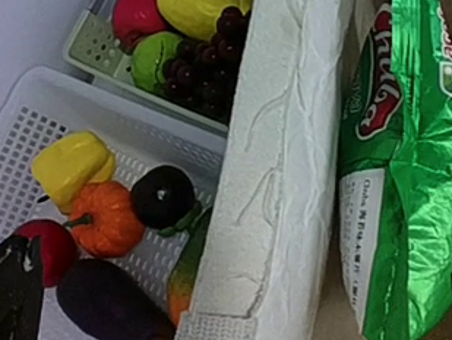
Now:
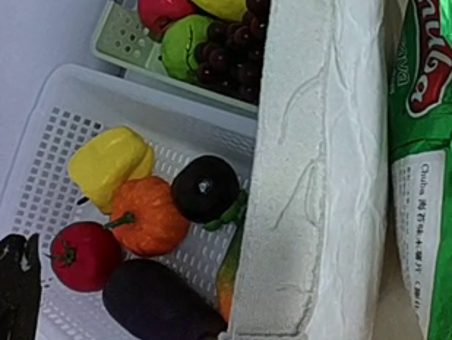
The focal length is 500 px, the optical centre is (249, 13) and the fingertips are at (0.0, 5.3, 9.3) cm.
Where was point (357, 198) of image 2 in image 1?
[307, 205]
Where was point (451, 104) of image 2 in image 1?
[393, 130]
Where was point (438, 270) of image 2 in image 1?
[373, 271]
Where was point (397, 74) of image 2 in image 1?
[350, 101]
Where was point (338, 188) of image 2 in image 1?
[291, 194]
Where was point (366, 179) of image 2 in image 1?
[316, 189]
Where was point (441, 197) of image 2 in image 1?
[379, 208]
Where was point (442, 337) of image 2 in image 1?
[375, 329]
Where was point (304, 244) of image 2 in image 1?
[260, 239]
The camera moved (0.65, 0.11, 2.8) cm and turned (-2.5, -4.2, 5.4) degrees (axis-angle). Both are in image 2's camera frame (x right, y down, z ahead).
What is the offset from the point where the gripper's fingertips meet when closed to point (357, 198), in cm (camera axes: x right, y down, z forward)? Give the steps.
Match in image 1: (307, 205)
Lens distortion: large, but it has little effect on this depth
Without the rotation = (307, 205) rotated by (2.5, 4.2, -5.4) degrees = (360, 175)
Parallax in y = 175 - 198 = -23 px
Pixels from centre = 175 - 13 = 162 px
Depth = (focal length * move down - pixels from centre * move ahead) / parallax = (500 * 0.11 - 162 * 2.8) / (-23) = (55 - 453.6) / (-23) = -398.6 / (-23) = 17.3 cm
Right of the camera ~ 4.0 cm
Down from the camera ~ 6.8 cm
From the fingertips = (right, down, depth) - fingertips = (4.0, 6.8, 17.3) - (0.0, 5.3, 9.3) = (4.0, 1.5, 8.0) cm
Between the fingers? no
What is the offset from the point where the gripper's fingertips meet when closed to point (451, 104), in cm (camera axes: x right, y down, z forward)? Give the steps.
Match in image 1: (393, 130)
Lens distortion: large, but it has little effect on this depth
Without the rotation = (393, 130) rotated by (2.5, 4.2, -5.4) degrees = (442, 94)
Parallax in y = 94 - 104 = -10 px
Pixels from centre = 94 - 13 = 81 px
Depth = (focal length * move down - pixels from centre * move ahead) / parallax = (500 * 0.11 - 81 * 2.8) / (-10) = (55 - 226.8) / (-10) = -171.8 / (-10) = 17.2 cm
Right of the camera ~ 7.4 cm
Down from the camera ~ 3.4 cm
From the fingertips = (right, down, depth) - fingertips = (7.4, 3.4, 17.2) - (0.0, 5.3, 9.3) = (7.4, -1.9, 7.9) cm
Between the fingers? no
